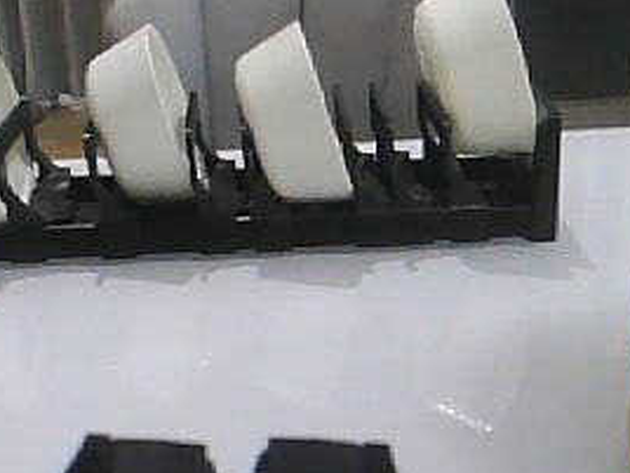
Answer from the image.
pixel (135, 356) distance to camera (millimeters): 583
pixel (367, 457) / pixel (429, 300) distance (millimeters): 533
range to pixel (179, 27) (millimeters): 1548
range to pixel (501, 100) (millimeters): 693
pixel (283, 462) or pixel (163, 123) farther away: pixel (163, 123)
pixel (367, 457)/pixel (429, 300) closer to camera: pixel (367, 457)
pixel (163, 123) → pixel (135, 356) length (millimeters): 163
